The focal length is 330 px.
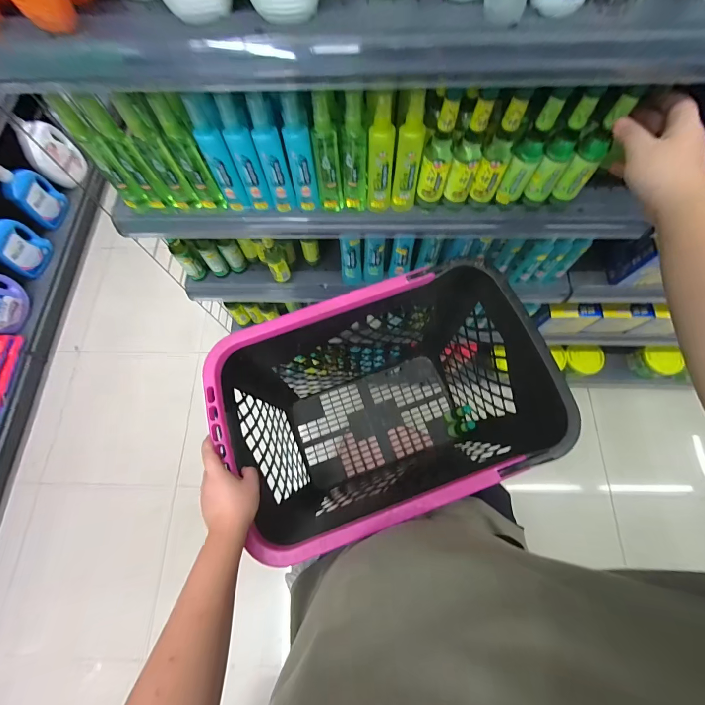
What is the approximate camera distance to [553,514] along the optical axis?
4.654 feet

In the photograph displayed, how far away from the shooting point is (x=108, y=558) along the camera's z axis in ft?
5.229

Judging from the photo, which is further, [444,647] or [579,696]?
[444,647]

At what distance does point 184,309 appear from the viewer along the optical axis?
2071 mm

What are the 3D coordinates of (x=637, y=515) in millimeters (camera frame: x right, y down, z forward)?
(1094, 624, 1255)

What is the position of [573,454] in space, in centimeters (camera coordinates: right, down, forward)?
(95.2, 43.9, 141.2)

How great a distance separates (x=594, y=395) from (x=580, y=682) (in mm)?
1545

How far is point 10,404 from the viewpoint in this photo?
1.380 metres

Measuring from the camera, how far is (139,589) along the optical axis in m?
1.680

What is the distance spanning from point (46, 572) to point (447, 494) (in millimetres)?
1752

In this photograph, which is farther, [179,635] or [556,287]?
[556,287]

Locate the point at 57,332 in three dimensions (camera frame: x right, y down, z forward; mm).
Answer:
(-1488, -101, 1652)

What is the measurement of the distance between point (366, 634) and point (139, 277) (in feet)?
6.823

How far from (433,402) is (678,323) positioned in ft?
2.220

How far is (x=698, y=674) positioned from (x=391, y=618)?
191mm

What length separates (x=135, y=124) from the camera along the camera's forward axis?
0.422 meters

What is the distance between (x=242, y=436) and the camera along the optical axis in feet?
1.958

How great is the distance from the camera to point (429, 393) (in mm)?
981

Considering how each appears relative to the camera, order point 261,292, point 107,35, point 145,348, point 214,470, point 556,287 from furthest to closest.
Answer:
point 145,348 → point 261,292 → point 556,287 → point 214,470 → point 107,35

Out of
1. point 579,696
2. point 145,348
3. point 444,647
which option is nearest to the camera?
point 579,696

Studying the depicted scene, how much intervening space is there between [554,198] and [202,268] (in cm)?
70.9

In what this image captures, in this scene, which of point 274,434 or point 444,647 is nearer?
point 444,647

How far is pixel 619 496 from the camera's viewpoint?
130.0 centimetres
